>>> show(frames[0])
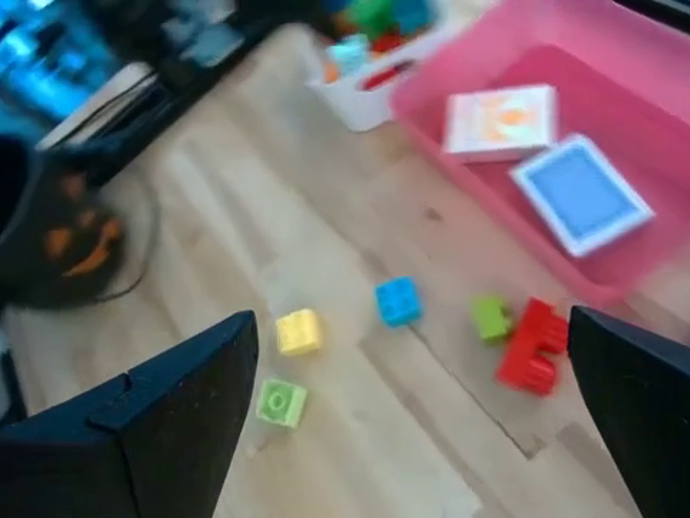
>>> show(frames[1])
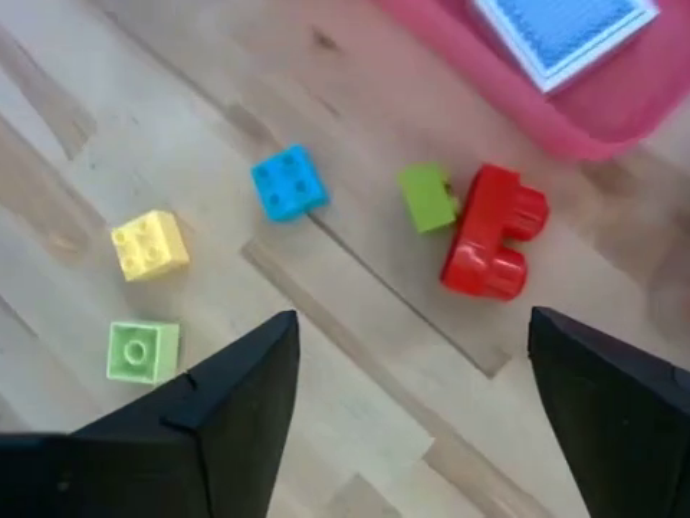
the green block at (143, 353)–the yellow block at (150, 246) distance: 0.060 m
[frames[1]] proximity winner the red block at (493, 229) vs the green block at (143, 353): the red block
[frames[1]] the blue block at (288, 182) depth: 0.257 m
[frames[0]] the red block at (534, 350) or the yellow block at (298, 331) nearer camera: the red block
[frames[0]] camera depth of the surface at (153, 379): 0.075 m
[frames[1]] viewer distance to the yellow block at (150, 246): 0.275 m
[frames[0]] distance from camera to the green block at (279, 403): 0.394 m
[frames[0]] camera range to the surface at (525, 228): 0.325 m
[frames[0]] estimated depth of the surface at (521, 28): 0.432 m
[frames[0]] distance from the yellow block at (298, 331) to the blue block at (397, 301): 0.091 m
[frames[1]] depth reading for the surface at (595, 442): 0.078 m
